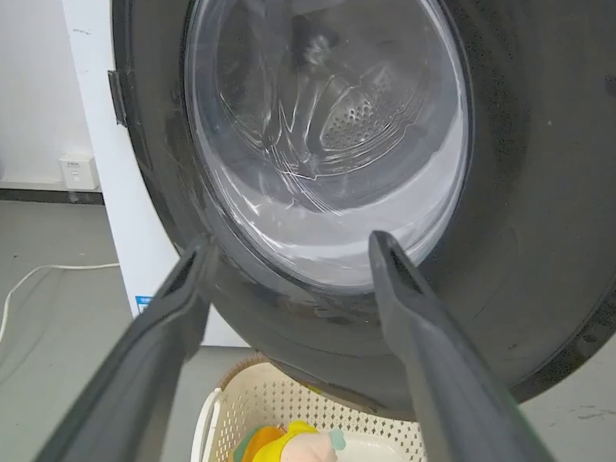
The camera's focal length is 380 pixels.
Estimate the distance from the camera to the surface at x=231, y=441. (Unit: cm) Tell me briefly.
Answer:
That's 48.4 cm.
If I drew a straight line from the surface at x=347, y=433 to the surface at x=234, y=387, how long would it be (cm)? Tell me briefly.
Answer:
I'd say 19.7 cm.
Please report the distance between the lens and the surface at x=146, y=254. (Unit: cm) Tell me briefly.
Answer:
Roughly 56.6 cm.
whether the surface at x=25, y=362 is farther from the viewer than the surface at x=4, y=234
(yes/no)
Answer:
No
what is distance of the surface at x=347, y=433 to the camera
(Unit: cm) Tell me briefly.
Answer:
56.4 cm from the camera.
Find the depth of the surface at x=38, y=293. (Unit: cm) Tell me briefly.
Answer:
Estimated at 81.4 cm.
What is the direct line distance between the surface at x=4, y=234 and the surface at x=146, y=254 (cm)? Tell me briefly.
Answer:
I get 73.4 cm.
